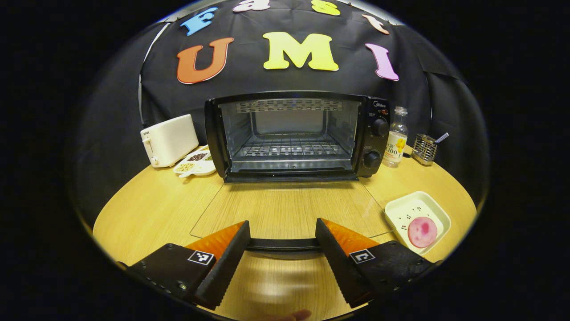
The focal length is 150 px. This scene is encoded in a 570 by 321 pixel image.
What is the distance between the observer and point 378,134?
0.203 m

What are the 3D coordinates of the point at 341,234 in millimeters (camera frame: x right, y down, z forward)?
(52, 72, 104)

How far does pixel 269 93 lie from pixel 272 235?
23.1cm

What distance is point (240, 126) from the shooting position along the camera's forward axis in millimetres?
317

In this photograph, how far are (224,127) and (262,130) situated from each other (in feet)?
0.786

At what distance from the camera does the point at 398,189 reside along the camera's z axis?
0.225 metres

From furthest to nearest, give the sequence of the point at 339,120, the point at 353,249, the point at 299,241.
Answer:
the point at 339,120, the point at 299,241, the point at 353,249

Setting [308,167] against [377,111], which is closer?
[377,111]

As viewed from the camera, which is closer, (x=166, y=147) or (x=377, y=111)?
(x=377, y=111)

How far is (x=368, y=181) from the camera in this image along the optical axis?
268 millimetres

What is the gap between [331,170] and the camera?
26.3cm

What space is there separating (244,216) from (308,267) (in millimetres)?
131

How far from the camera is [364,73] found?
18.05 inches

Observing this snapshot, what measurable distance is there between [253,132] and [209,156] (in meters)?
0.168

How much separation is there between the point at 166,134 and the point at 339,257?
49.0cm

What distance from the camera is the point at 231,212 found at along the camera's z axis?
215mm

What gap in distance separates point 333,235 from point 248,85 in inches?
24.17

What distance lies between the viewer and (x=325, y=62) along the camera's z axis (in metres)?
0.456

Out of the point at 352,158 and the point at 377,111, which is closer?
the point at 377,111

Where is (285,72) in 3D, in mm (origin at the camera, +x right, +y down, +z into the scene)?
(11, -430, 481)

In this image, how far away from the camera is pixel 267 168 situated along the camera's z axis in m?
0.279

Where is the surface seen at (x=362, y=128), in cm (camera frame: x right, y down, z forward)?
(13.9, -6.9, 21.3)

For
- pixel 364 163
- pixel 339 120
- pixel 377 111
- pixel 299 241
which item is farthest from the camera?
pixel 339 120
